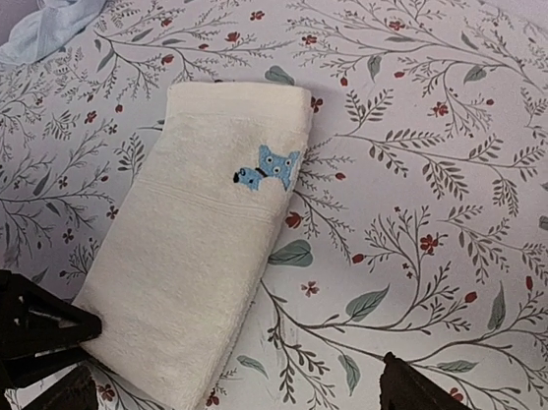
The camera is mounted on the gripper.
### Horizontally in the image, is the cream towel at (172, 279) on the left or the right of the small blue dog motif at (274, 166)?
left

### For moving the small blue dog motif at (274, 166) to the cream towel at (172, 279), state the direction in the image: up or down.
down

